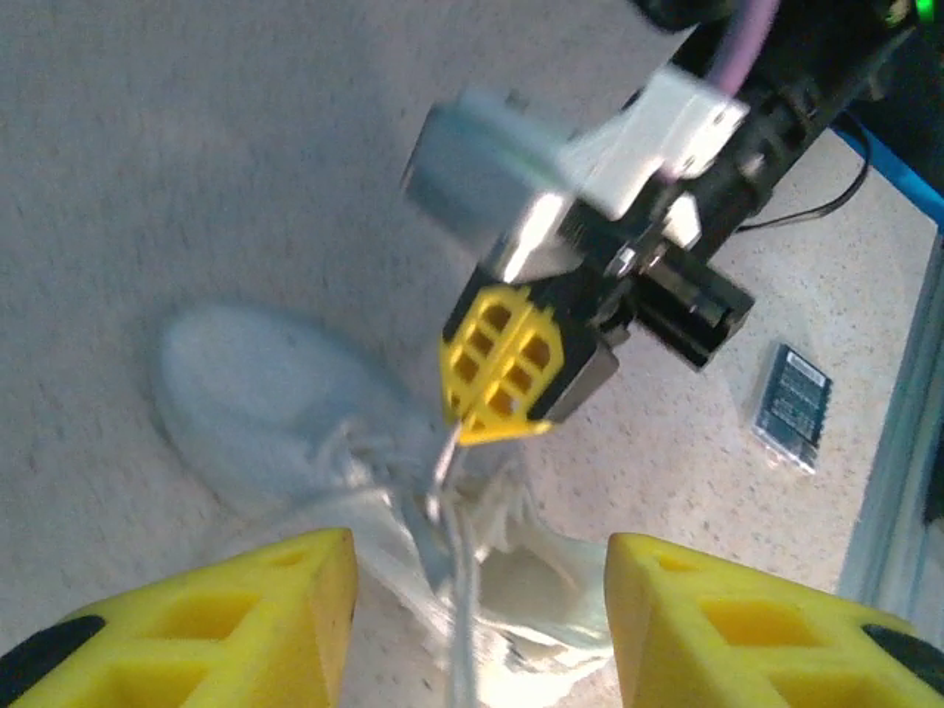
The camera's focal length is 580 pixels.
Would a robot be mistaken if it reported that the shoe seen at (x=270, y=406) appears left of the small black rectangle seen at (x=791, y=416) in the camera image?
no
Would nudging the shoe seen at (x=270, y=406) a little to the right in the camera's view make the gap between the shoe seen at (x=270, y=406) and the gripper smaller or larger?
smaller
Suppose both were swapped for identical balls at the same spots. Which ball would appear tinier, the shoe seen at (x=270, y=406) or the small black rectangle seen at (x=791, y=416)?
the small black rectangle
